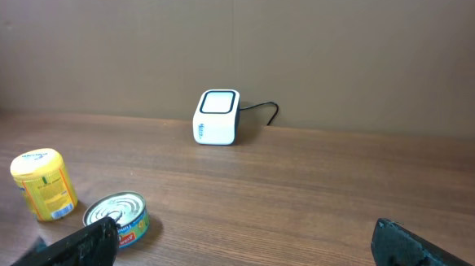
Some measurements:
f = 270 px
Query: what sideways move puts the gripper in line with the tin can at [38, 169]? No need to be exact. Spell it out.
Result: Left by twenty-seven centimetres.
Query: Tool tip moves 40 centimetres along its heading. Still short of the tin can at [38, 169] afterwards?
Result: No.
